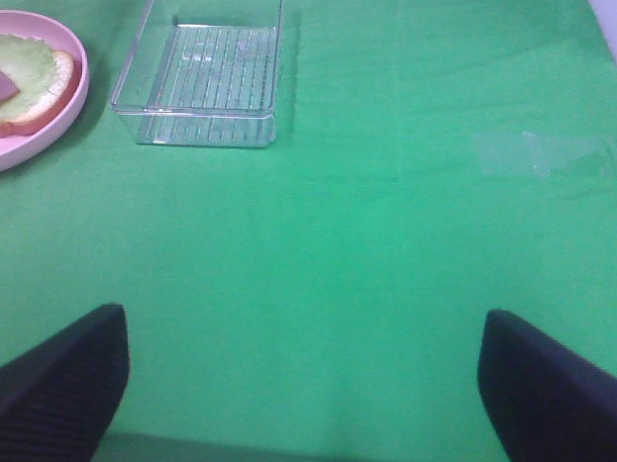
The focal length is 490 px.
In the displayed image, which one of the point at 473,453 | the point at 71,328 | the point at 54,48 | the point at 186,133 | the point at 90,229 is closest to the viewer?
the point at 71,328

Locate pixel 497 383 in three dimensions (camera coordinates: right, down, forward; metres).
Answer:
(0.043, 0.035, 0.115)

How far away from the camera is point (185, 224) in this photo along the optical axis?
1.264ft

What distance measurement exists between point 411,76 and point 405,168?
0.384 ft

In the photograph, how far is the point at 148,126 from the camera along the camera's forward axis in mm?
420

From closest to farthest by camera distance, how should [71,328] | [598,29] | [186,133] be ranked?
[71,328], [186,133], [598,29]

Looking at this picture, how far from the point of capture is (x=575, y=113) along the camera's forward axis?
0.45 meters

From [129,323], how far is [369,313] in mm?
165

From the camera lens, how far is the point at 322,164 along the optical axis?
0.42 m

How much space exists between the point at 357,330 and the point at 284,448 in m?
0.09

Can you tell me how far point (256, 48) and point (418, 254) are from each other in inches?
10.91

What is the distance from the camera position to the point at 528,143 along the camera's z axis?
0.43 m

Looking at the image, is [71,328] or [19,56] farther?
[19,56]

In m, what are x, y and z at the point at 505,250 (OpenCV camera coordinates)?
(0.147, 0.015, 0.372)

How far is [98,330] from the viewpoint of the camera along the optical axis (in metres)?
0.10

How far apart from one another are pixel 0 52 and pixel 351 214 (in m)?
0.36

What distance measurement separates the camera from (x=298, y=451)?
29.9 cm

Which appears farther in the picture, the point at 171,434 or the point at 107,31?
the point at 107,31

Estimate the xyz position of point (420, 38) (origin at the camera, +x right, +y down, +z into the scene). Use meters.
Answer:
(0.116, -0.200, 0.510)

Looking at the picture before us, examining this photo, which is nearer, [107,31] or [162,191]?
[162,191]

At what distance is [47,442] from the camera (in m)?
0.08

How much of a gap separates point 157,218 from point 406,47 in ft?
0.99

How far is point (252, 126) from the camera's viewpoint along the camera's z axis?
0.42m
